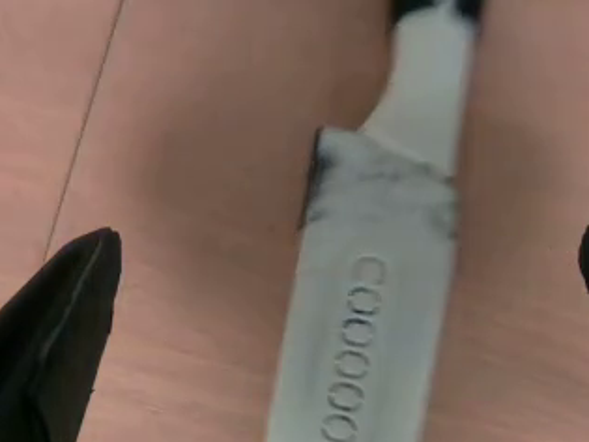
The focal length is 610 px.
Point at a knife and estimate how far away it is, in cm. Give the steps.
Position in the image: (373, 388)
Endpoints: (301, 240), (453, 266)
Size in the image = sqrt((453 - 301)^2 + (266 - 240)^2) = 154 px
True size ≈ 4.6 cm
Depth = focal length * true size / size in the image = 610 * 4.6 / 154 = 18.2 cm
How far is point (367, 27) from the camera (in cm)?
21.0
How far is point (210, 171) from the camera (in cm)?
20.1
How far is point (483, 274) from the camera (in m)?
0.198
